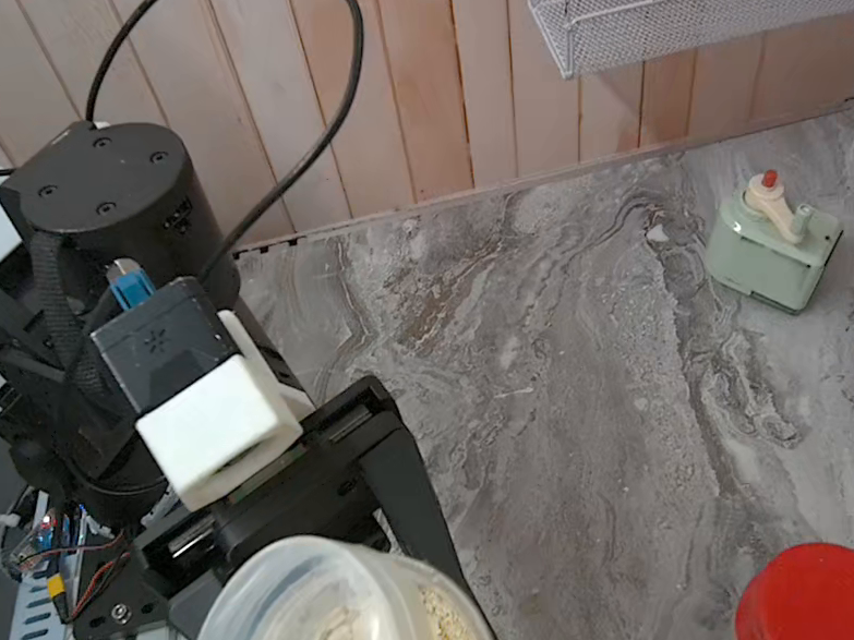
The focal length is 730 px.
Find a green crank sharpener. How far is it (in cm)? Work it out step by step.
Pixel: (773, 243)
Endpoints: (718, 213), (825, 267)
Apparent size = √((825 - 718)² + (267 - 213)²) = 120 px
True size ≈ 8.6 cm
Depth = focal length · true size / apparent size = 730 · 8.6 / 120 = 52.3 cm
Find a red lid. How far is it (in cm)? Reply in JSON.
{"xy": [824, 625], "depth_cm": 31.1}
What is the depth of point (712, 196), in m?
0.672
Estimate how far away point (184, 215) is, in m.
0.265
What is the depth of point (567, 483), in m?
0.515
